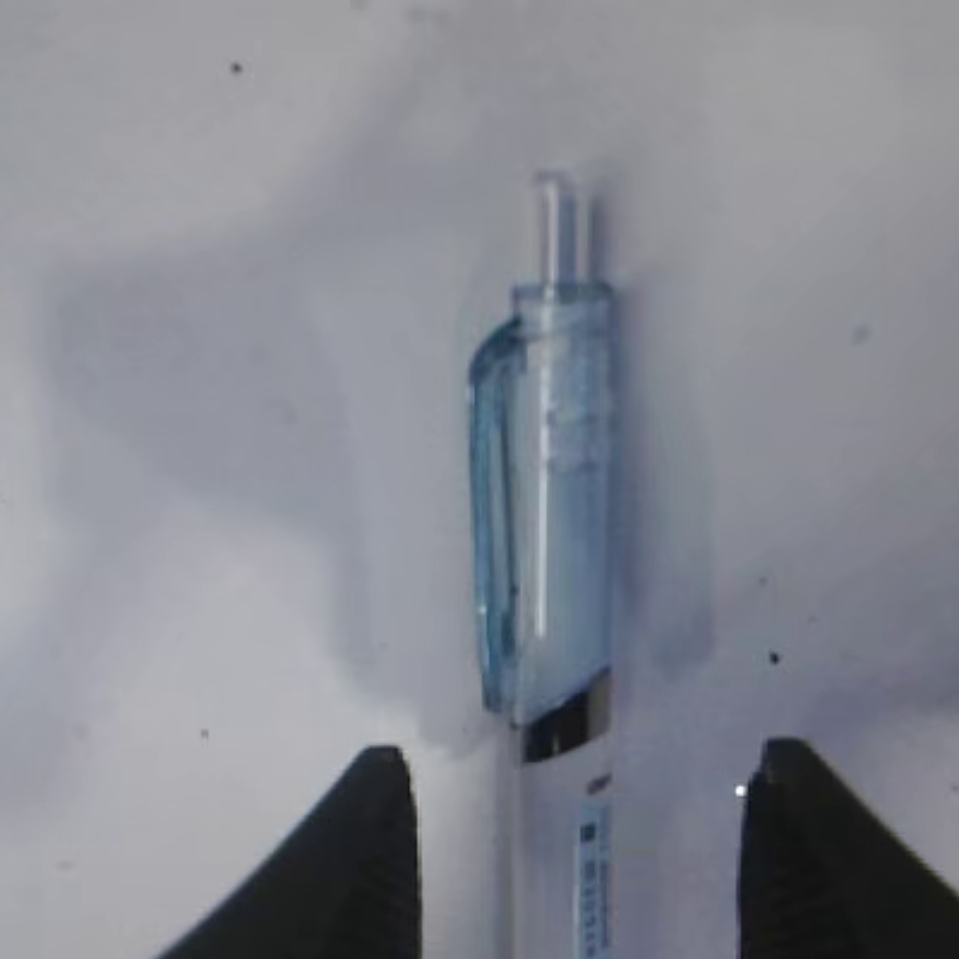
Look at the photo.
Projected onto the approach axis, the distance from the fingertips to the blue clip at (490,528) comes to 18 millimetres.
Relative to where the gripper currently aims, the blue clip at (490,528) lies 9 millimetres to the left and 20 millimetres up.
